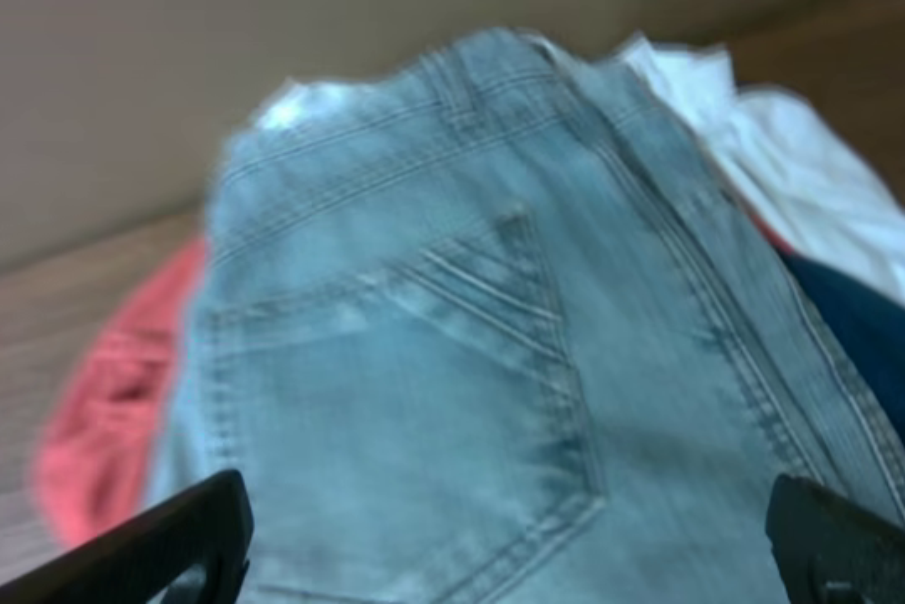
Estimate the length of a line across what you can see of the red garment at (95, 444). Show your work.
Physical span ~ 10.1 cm
Edges: (68, 544), (141, 285)
Span in pixels = sqrt((141 - 68)**2 + (544 - 285)**2) = 269 px
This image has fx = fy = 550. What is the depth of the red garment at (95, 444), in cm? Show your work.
Depth = focal length * physical span / span in pixels = 550 * 10.1 / 269 = 20.7 cm
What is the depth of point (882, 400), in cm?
17.7
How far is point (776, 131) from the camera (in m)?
0.246
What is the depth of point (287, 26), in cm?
22.0
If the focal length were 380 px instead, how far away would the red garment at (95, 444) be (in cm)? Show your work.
Depth = focal length * physical span / span in pixels = 380 * 10.1 / 269 = 14.3 cm
